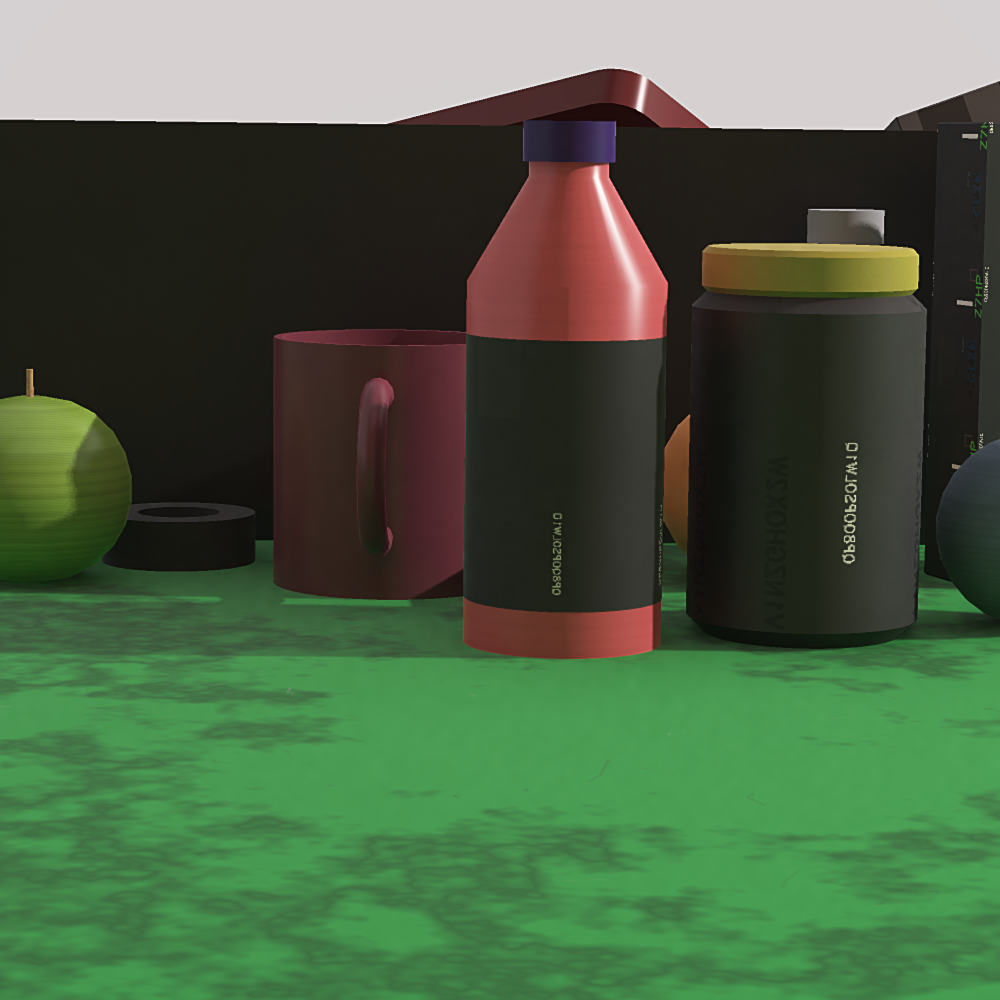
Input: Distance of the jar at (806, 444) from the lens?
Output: Roughly 93.7 cm
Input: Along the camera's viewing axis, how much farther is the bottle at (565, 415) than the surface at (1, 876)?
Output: Roughly 26.9 cm
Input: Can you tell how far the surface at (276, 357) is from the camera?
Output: Roughly 106.0 cm
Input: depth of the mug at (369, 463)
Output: Roughly 99.7 cm
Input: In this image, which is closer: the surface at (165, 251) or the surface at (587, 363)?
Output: The surface at (587, 363)
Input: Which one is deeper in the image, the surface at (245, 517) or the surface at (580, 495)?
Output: The surface at (245, 517)
